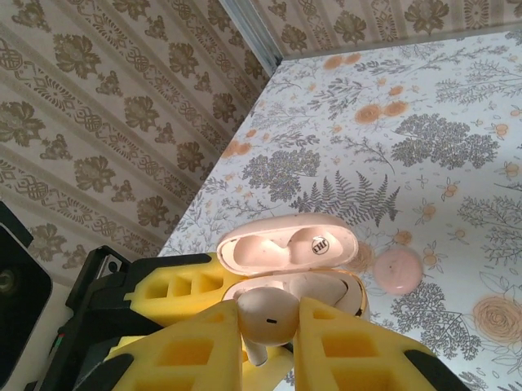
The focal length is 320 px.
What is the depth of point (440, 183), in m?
0.379
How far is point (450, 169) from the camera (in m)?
0.382
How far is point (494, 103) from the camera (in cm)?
39.7
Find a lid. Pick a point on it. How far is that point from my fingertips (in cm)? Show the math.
Where the fingertips would meet: at (267, 316), depth ≈ 9.3 cm
Lid: at (302, 242), depth ≈ 12.2 cm
Ahead = object depth − fingertip depth = 12.2 − 9.3 = 2.9 cm
Right of the fingertips ≈ 1.4 cm
Down from the fingertips ≈ -1.8 cm
Total distance = √(ahead² + right² + down²) = √(2.9² + 1.4² + (-1.8)²) = 3.7 cm
